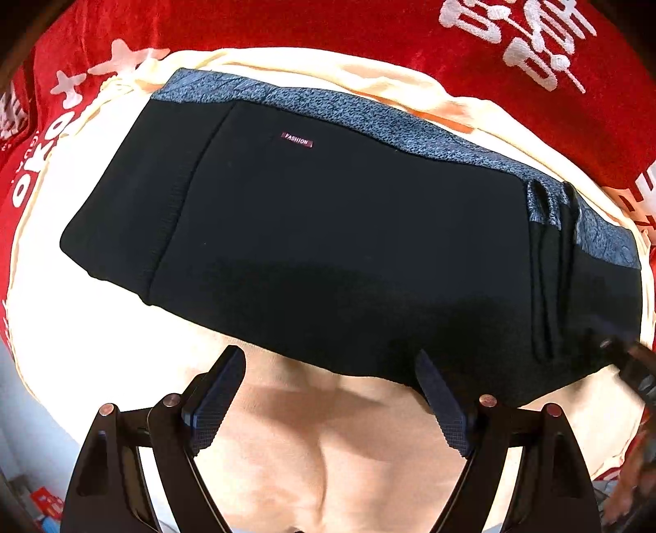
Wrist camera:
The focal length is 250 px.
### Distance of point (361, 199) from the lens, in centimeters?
16 cm

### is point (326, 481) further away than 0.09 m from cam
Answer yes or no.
yes

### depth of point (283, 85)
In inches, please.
7 in

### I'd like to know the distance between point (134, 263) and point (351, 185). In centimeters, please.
15 cm

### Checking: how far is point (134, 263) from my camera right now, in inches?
5 in

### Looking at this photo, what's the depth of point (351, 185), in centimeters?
16 cm

